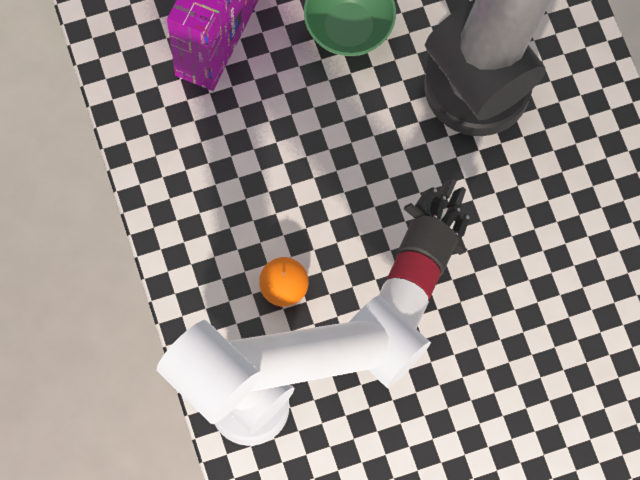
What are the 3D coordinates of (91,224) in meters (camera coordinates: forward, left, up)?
(2.996, 0.392, 0.027)

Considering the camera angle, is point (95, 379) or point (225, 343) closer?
point (225, 343)

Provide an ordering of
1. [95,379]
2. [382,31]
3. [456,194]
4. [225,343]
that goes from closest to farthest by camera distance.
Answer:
[225,343] < [456,194] < [382,31] < [95,379]

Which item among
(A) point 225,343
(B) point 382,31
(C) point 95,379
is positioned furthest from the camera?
(C) point 95,379

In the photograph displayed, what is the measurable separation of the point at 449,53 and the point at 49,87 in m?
1.15

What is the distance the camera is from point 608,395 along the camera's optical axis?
2114 mm

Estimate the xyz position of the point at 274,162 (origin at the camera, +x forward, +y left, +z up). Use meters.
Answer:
(2.198, 0.057, 0.098)

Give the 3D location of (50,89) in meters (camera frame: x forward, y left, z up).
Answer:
(3.070, 0.474, 0.265)

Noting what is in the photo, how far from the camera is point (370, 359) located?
1.92 m

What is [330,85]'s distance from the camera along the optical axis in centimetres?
223.1

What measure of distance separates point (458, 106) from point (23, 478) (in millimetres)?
1096

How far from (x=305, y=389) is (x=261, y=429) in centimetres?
8.4

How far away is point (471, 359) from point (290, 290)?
238 millimetres

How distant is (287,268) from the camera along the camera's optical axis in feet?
6.89

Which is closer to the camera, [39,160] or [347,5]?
[347,5]

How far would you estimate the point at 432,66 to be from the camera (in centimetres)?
220.3

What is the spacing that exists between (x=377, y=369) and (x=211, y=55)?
45.4 centimetres

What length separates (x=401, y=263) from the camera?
200.7 centimetres

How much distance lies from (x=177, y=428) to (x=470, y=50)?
106.0 centimetres

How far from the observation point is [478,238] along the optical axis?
2.17 m

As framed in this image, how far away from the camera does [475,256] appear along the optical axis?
216.5cm

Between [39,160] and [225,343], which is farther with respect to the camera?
[39,160]

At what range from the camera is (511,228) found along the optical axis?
217.7cm
